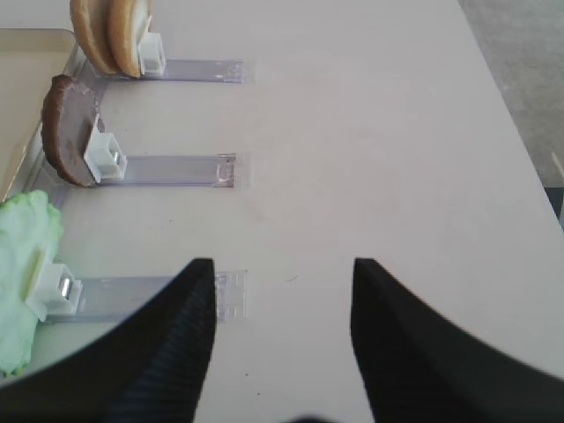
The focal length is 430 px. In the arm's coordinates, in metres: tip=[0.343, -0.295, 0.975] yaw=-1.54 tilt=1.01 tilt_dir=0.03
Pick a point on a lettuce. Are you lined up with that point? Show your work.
Lettuce: pixel (21, 272)
Where the gripper would land if it went straight down: (279, 416)
Error right in the image ≈ -0.164 m
Error up in the image ≈ 0.072 m
Image right, in the arm's axes = (cos(yaw), sin(yaw)) = (cos(-1.54), sin(-1.54)) = (0.031, -1.000)
Image up, in the arm's axes = (-sin(yaw), cos(yaw)) = (1.000, 0.031)
Move = error right × image right + error up × image up = -0.164 × (0.031, -1.000) + 0.072 × (1.000, 0.031) = (0.067, 0.166) m
Target = tip + move = (0.343, -0.295) + (0.067, 0.166) = (0.410, -0.129) m
Distance to move = √(0.067² + 0.166²) = 0.179 m
Lined up (within 0.02 m)? 0.179 ≥ 0.02, so no
